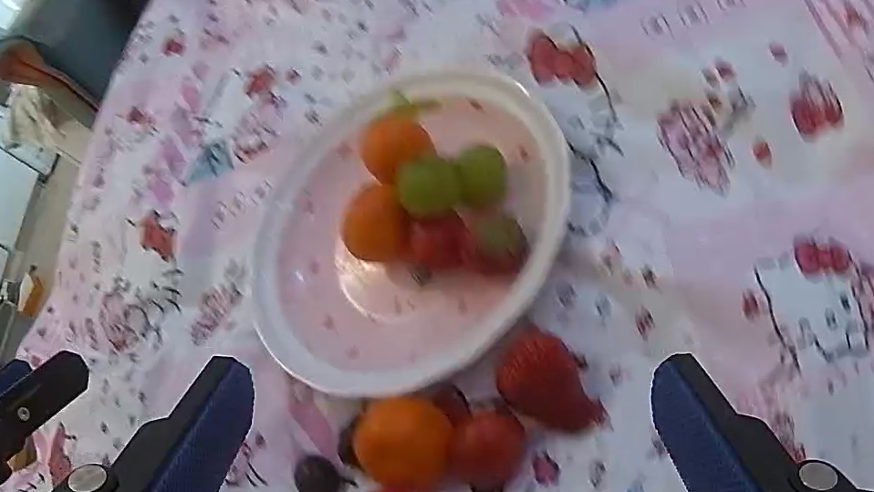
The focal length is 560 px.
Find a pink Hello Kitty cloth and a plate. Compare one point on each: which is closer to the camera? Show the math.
Pink Hello Kitty cloth: pixel (857, 25), depth: about 21.2 cm
Plate: pixel (349, 326), depth: about 30.3 cm
Compare the depths: 21.2 < 30.3
Closer to the camera: pink Hello Kitty cloth
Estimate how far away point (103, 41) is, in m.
0.576
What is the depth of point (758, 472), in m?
0.070
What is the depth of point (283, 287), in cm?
32.6
